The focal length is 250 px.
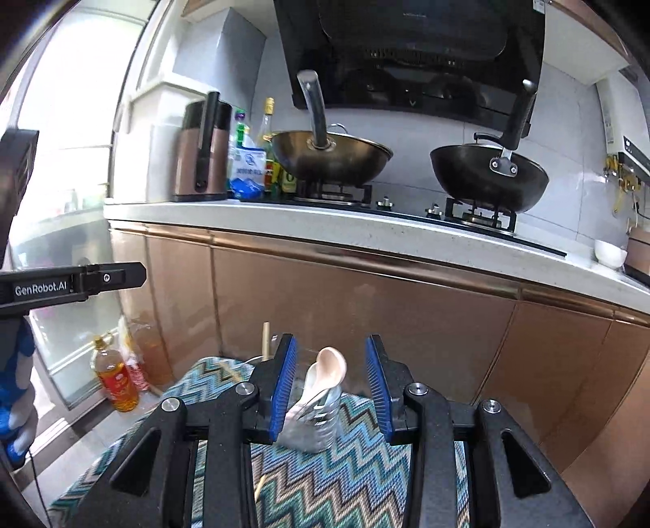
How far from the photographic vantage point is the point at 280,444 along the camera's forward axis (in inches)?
12.84

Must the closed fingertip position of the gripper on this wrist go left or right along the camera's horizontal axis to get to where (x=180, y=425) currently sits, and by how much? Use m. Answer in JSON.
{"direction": "left", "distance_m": 0.045}

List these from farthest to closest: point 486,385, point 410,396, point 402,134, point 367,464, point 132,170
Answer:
point 402,134 → point 132,170 → point 486,385 → point 367,464 → point 410,396

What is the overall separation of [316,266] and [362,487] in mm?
354

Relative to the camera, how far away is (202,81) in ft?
1.890

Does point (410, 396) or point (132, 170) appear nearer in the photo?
point (410, 396)

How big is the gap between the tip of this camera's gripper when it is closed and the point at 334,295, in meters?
0.275

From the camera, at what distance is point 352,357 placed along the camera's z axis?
0.433 metres

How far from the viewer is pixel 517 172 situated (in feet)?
1.180

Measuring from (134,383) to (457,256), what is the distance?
1195 millimetres

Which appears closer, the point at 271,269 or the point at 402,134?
the point at 271,269

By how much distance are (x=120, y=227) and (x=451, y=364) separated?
0.923m

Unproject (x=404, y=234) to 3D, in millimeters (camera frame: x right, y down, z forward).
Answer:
(103, -59, 336)

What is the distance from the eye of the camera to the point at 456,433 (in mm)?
62

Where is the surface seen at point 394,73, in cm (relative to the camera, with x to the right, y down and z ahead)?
(20.9, -67.1, 60.6)

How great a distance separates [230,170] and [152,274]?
354 mm

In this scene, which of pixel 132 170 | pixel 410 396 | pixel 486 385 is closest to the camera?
pixel 410 396

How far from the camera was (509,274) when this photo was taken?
0.995ft

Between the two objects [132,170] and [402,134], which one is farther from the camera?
[402,134]

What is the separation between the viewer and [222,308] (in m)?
0.493

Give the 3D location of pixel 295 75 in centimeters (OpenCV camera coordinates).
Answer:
(-12.8, -73.0, 68.7)

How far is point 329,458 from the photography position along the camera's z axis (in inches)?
12.38

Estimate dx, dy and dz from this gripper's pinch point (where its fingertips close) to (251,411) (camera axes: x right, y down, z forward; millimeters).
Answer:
(-26, 5, -62)

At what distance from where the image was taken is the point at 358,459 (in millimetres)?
314

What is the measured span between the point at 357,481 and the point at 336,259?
1.129 ft

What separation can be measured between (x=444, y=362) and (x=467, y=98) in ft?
2.697

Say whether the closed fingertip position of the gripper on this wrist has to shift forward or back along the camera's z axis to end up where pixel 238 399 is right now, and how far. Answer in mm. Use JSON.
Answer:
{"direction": "back", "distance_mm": 60}
